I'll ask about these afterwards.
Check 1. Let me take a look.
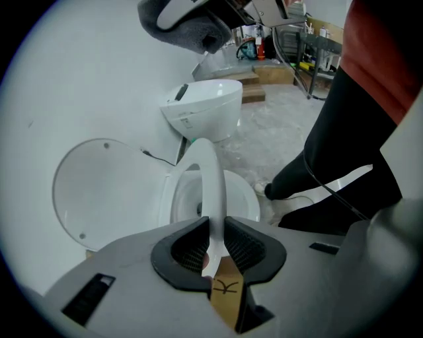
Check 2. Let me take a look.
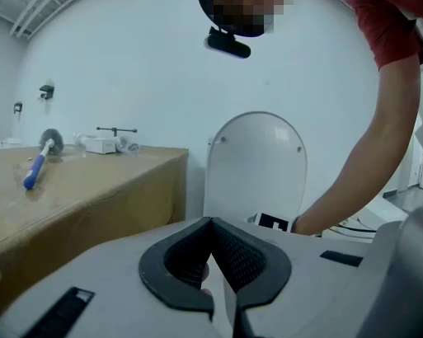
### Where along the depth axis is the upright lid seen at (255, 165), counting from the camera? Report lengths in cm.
39.3

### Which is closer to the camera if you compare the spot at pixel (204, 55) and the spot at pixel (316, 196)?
spot at pixel (204, 55)

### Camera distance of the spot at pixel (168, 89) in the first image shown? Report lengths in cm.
81.4

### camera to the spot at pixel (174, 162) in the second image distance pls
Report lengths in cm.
36.6

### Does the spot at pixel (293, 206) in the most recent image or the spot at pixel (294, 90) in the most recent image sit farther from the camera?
spot at pixel (294, 90) in the most recent image

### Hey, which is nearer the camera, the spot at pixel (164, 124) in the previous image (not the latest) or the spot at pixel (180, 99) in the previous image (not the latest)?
spot at pixel (180, 99) in the previous image (not the latest)

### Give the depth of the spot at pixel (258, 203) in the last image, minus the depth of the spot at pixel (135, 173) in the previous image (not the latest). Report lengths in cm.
10.0

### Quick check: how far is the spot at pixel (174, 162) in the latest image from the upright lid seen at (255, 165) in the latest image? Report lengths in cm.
25.5

